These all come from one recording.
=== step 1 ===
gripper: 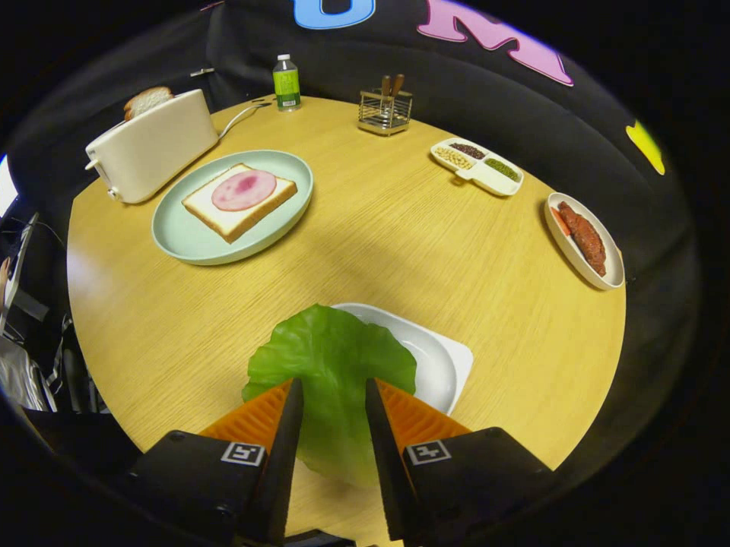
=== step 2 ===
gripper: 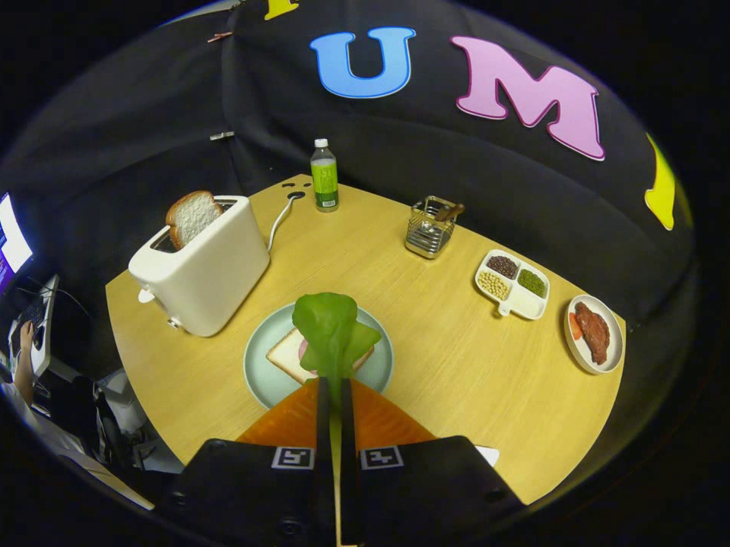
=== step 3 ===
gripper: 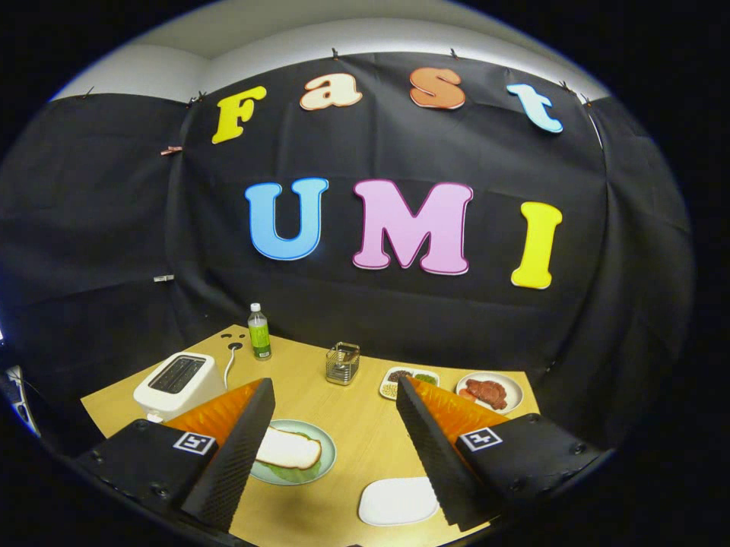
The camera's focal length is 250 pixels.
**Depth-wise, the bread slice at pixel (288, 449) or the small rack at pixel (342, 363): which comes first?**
The bread slice.

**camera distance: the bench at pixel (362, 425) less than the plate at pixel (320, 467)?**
No.

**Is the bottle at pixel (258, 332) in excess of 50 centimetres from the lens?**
Yes.

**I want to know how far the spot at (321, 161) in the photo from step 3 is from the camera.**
About 74.4 centimetres.

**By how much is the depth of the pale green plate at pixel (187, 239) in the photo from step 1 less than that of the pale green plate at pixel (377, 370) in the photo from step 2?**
8.2 centimetres.

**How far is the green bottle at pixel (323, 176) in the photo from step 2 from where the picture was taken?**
About 54.8 centimetres.

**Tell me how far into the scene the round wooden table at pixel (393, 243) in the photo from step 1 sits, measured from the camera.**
About 26.2 centimetres.

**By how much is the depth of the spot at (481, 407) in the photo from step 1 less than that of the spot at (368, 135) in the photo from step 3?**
52.3 centimetres.

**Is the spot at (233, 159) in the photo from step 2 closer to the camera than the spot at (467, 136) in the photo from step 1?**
No.

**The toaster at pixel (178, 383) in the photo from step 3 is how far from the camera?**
About 33.2 centimetres.

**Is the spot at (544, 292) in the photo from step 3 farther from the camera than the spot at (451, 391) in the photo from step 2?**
Yes.

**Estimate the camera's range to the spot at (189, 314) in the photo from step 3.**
About 98.2 centimetres.

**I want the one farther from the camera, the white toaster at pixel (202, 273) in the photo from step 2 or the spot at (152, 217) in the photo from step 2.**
The spot at (152, 217) in the photo from step 2.

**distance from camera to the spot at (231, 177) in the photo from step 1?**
About 25.4 centimetres.

